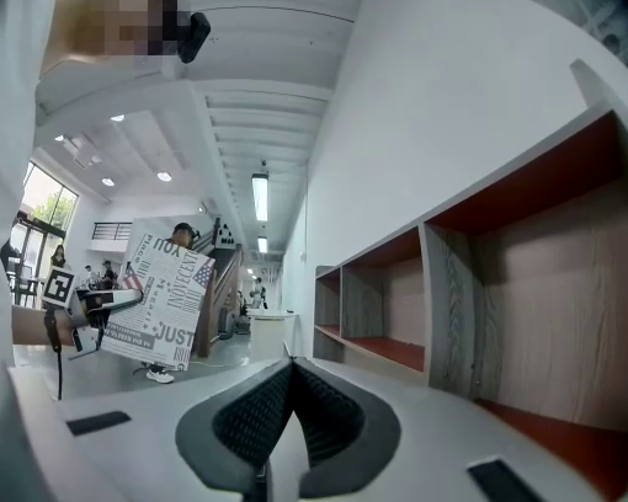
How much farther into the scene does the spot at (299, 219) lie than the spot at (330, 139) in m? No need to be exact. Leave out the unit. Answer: 1.3
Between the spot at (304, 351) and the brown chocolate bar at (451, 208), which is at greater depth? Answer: Brown chocolate bar not visible.
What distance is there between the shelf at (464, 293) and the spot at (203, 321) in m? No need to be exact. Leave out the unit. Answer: 3.0
